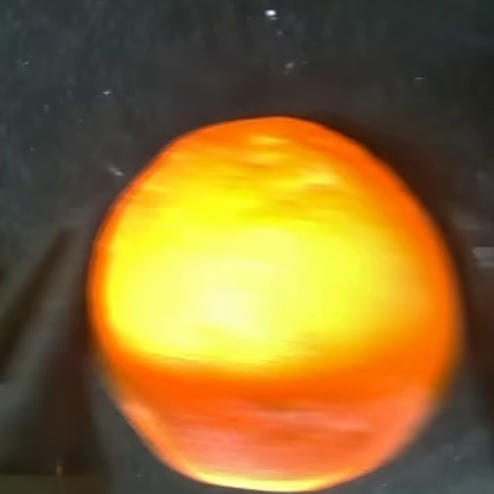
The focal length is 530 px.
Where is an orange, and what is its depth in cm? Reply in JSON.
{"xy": [275, 296], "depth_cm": 8.8}
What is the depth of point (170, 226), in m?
0.096
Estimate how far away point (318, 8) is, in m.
0.113
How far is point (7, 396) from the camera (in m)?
0.080
